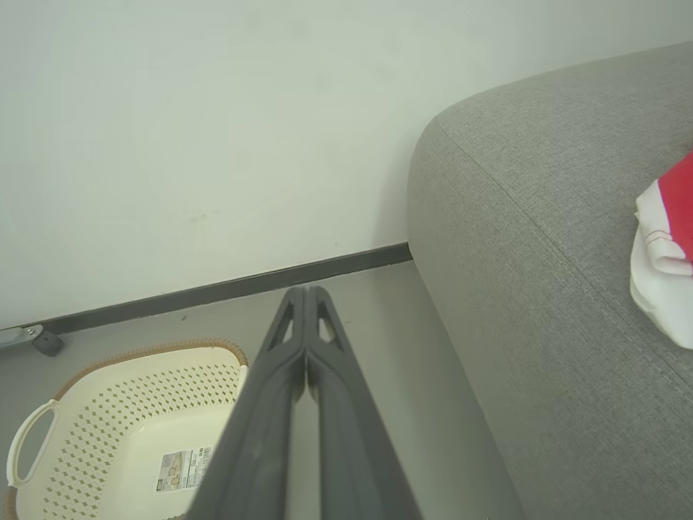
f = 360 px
For the seat near [551, 217] versus the basket near [140, 426], closer to the camera is the seat.
For the spot at [253, 295] versus the spot at [51, 134], closer to the camera is the spot at [51, 134].
For the spot at [548, 136] versus the spot at [546, 492], closer to the camera is the spot at [546, 492].
For the spot at [181, 136] versus the spot at [681, 232], closer to the camera is the spot at [681, 232].
